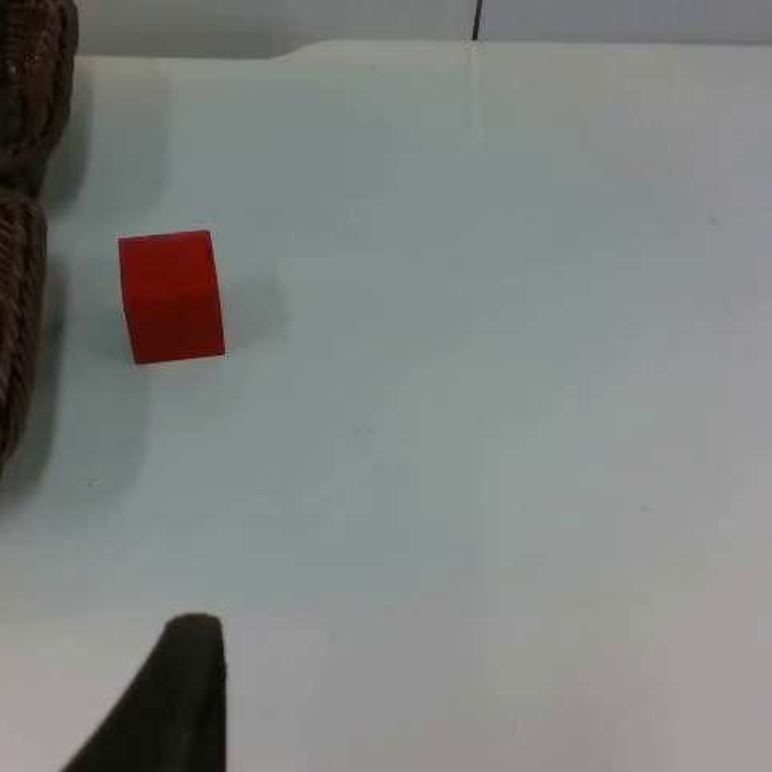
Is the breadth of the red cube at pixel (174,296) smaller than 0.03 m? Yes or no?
No.
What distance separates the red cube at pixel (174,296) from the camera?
Roughly 0.491 m.
